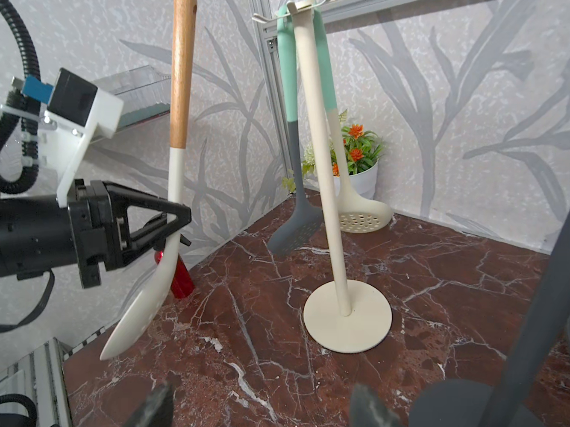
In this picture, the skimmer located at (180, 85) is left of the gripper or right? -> left
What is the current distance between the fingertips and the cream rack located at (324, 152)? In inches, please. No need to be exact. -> 11 in
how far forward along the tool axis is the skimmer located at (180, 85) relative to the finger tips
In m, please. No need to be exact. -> 0.22 m
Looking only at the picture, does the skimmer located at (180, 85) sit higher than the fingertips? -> yes
